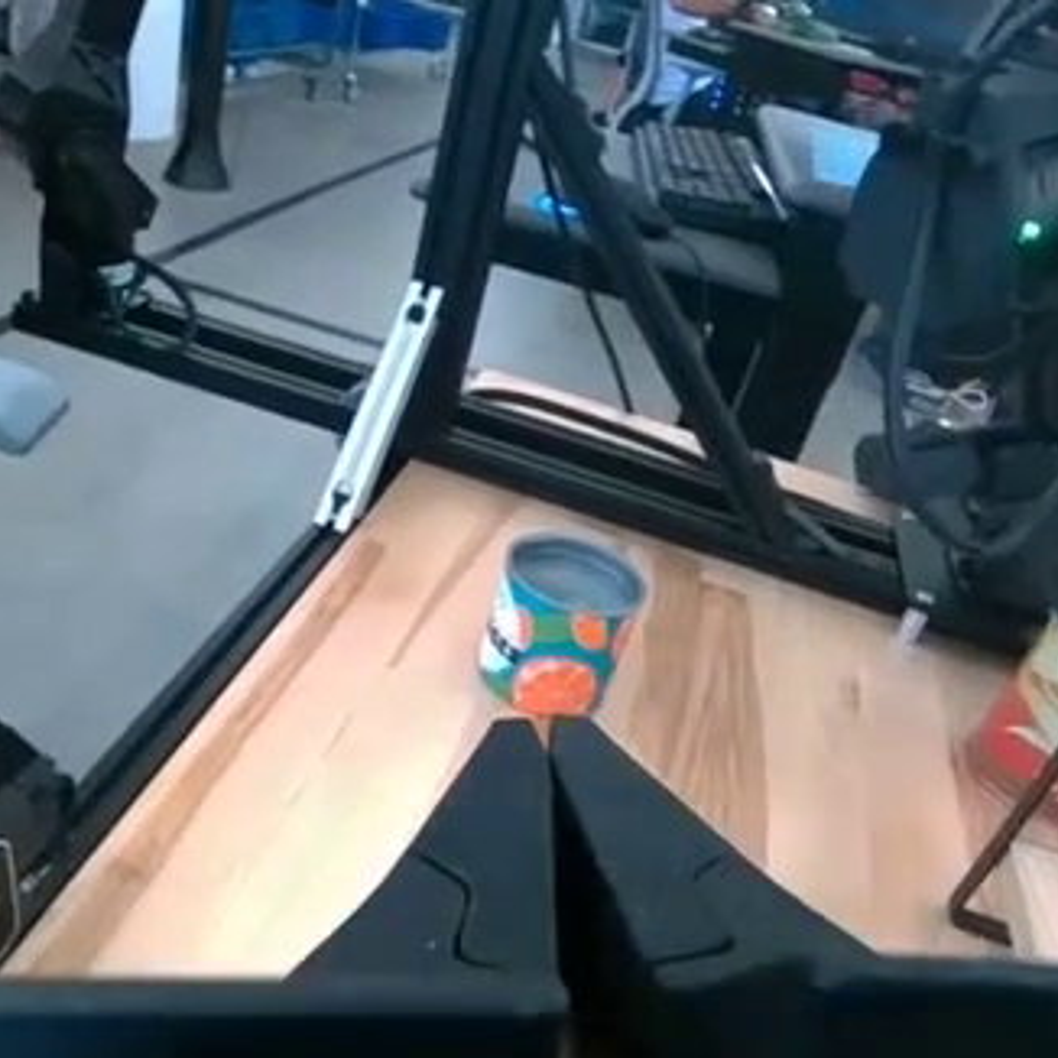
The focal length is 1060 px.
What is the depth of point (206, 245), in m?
3.529
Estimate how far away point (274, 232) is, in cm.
379.3
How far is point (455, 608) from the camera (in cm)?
53.4
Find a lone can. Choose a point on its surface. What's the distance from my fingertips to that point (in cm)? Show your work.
Where the fingertips would meet: pixel (520, 772), depth ≈ 10.9 cm
Lone can: pixel (569, 624), depth ≈ 44.9 cm
Ahead = object depth − fingertip depth = 44.9 − 10.9 = 34.0 cm
Right of the fingertips ≈ 5.4 cm
Down from the fingertips ≈ -0.5 cm
Total distance = √(ahead² + right² + down²) = √(34.0² + 5.4² + (-0.5)²) = 34.4 cm
